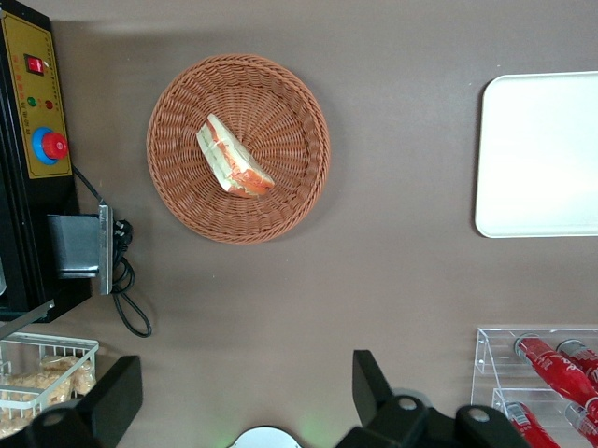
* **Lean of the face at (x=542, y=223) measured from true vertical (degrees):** 89
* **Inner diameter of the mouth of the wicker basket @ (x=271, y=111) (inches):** 10.8
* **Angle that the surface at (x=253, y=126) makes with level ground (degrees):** 2
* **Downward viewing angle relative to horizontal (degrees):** 78
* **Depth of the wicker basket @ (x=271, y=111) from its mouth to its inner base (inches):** 1.7
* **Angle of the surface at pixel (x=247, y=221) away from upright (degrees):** 47
